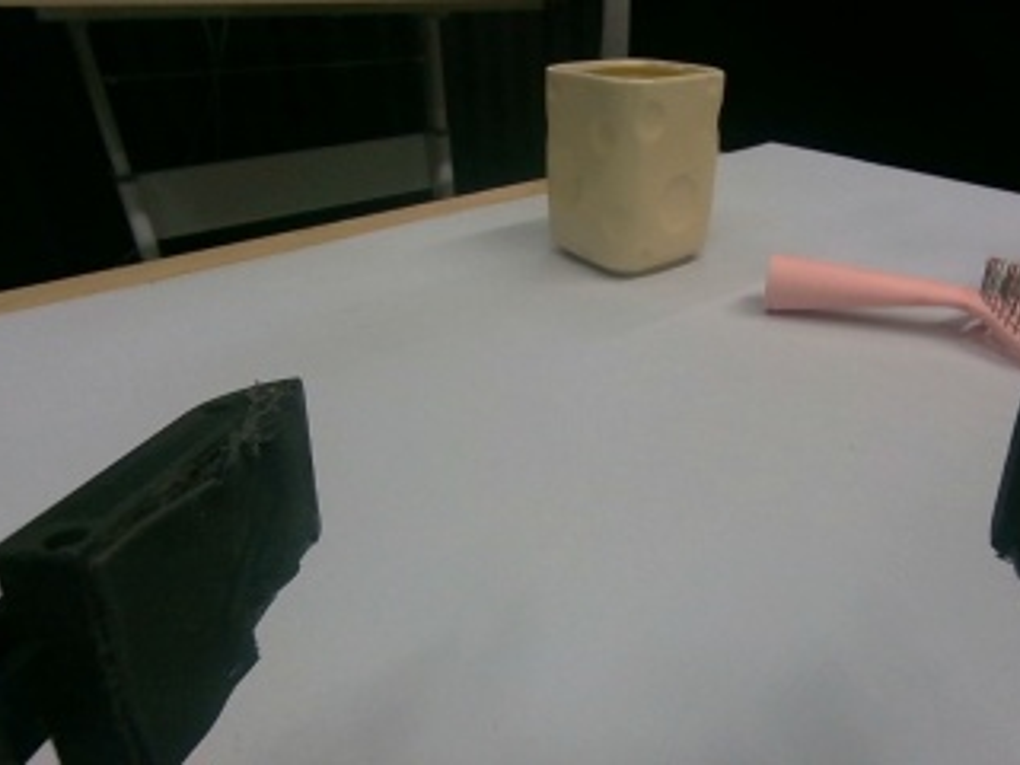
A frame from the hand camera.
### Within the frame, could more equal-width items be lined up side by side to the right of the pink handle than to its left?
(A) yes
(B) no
(B) no

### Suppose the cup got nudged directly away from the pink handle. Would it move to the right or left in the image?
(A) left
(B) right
(A) left

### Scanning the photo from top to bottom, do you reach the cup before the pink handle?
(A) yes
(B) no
(A) yes

